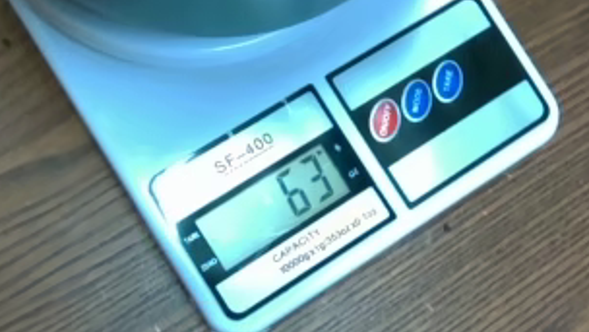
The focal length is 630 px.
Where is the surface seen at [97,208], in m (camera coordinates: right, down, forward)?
(-0.072, 0.016, 0.226)

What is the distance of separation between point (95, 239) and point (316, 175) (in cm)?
8.3

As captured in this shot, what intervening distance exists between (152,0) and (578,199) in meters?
0.180

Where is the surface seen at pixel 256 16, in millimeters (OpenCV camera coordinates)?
(-11, -40, 175)

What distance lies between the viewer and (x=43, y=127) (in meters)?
0.233

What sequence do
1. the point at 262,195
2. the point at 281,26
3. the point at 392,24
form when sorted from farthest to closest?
the point at 392,24 → the point at 262,195 → the point at 281,26

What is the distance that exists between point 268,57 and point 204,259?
75mm

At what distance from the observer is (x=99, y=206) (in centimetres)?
22.6

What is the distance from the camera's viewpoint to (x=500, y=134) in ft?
0.773

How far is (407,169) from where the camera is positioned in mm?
227

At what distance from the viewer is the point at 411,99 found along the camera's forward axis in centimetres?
23.2

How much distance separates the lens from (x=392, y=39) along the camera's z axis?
23.5cm

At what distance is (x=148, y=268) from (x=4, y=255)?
51 millimetres

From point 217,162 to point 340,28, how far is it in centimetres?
6.6

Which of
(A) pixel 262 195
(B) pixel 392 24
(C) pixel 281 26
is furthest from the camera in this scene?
(B) pixel 392 24

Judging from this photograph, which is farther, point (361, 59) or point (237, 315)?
point (361, 59)

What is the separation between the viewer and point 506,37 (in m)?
0.244

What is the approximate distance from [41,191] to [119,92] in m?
0.047

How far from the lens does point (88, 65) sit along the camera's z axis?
0.219 m

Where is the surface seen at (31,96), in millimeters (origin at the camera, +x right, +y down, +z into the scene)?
(-100, -26, 236)

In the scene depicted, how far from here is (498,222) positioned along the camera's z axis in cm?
24.3

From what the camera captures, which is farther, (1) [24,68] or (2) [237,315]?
(1) [24,68]
